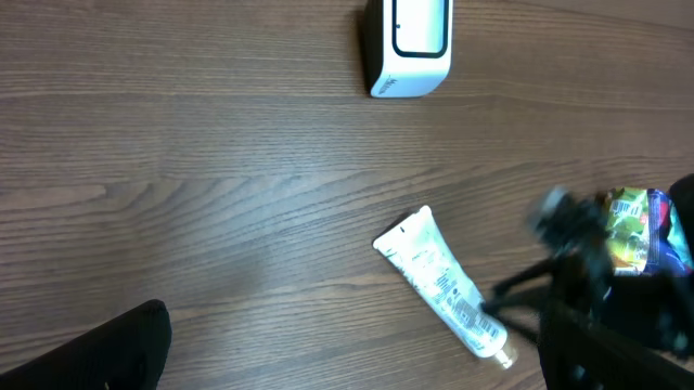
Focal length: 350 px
which one is more distant the spot at x=562, y=346 or the spot at x=475, y=339
(1) the spot at x=562, y=346
(2) the spot at x=475, y=339
2
For this image, is the spot at x=229, y=80 less than 200 mm away from the camera?
(1) No
(2) Yes
1
Tell me the distance between the camera and the spot at x=362, y=244.
(1) 1470 mm
(2) 213 mm
(3) 406 mm
(4) 773 mm
3
How far into the scene is the spot at x=457, y=211, counting from the camera?
(1) 459 mm
(2) 846 mm
1
What is the distance between the camera and the spot at x=367, y=147?
(1) 817 mm
(2) 3050 mm
(3) 423 mm
(4) 1579 mm
3
